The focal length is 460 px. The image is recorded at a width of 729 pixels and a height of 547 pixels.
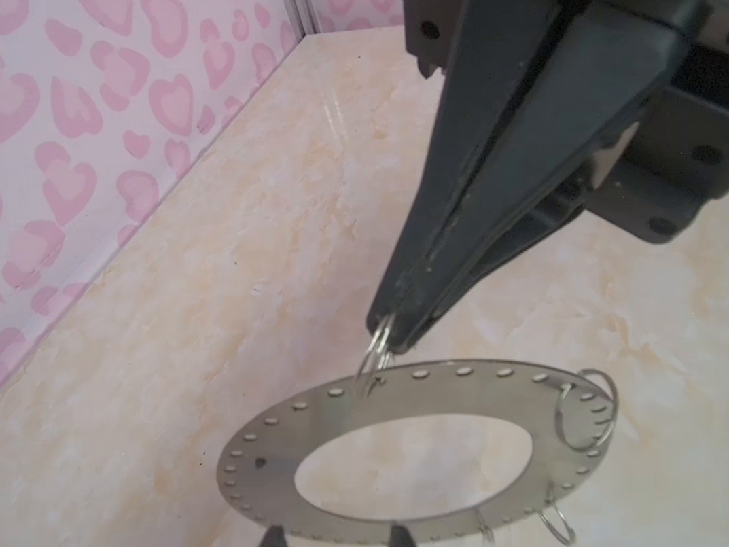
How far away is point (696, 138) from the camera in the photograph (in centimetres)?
11.8

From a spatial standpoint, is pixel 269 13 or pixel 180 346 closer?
pixel 180 346

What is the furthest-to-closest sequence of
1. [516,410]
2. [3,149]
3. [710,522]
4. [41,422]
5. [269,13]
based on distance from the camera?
[269,13] > [3,149] > [41,422] > [710,522] > [516,410]

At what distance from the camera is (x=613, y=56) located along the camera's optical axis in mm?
96

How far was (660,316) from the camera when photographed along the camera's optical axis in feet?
1.008

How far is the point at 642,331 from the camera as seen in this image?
304 mm

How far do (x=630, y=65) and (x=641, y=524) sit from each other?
0.764 ft

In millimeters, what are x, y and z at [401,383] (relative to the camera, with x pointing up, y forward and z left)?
(-26, 117, -9)

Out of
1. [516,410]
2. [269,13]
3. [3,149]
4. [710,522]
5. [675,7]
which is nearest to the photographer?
[675,7]

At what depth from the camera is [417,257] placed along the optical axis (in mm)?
107

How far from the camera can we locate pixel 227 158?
58.0 centimetres

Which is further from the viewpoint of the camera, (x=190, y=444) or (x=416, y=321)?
(x=190, y=444)

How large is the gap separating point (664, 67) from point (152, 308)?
1.462 ft

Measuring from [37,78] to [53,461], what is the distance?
35.5 centimetres

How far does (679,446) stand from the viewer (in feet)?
0.847

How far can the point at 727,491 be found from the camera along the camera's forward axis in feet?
0.788

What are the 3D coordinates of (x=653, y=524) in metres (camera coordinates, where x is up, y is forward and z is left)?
(-0.120, 0.239, -0.146)

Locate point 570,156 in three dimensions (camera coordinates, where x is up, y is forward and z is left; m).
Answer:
(0.022, 0.098, -0.042)

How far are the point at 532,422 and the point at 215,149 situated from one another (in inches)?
22.30

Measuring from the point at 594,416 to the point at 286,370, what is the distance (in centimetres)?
25.7

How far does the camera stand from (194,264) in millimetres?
466

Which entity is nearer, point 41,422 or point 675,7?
point 675,7

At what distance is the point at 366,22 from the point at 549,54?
73.3 cm
